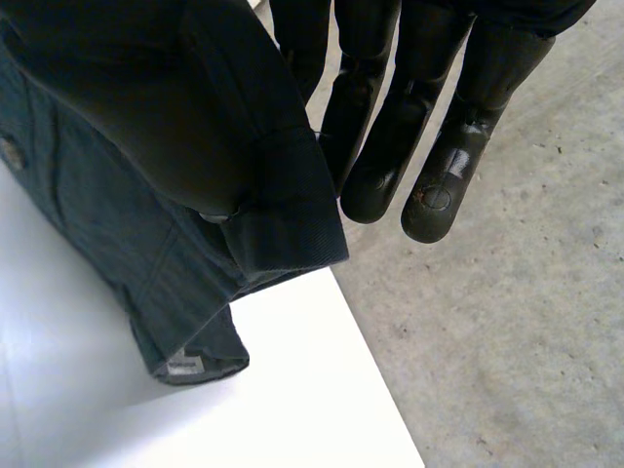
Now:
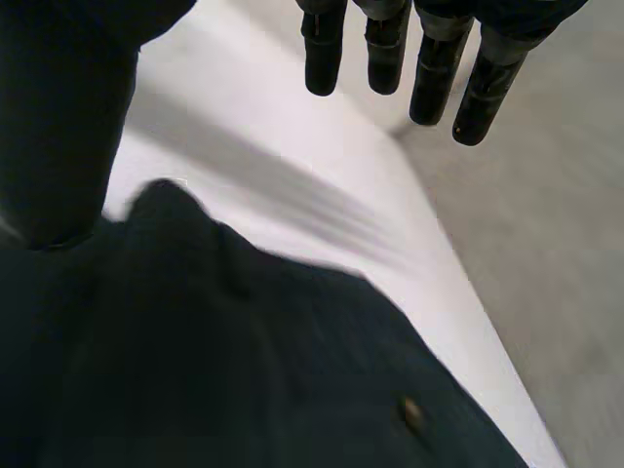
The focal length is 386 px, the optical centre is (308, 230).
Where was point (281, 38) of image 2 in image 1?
out of view
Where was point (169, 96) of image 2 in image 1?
out of view
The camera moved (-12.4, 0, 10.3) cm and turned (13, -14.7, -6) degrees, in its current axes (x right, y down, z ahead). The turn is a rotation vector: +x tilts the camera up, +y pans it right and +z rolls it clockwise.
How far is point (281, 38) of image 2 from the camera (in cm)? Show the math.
In image 1: out of view, so can't triangulate
Depth by eye ~ 65.5 cm
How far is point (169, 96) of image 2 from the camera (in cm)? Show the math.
In image 1: out of view, so can't triangulate
Depth by eye ~ 34.4 cm
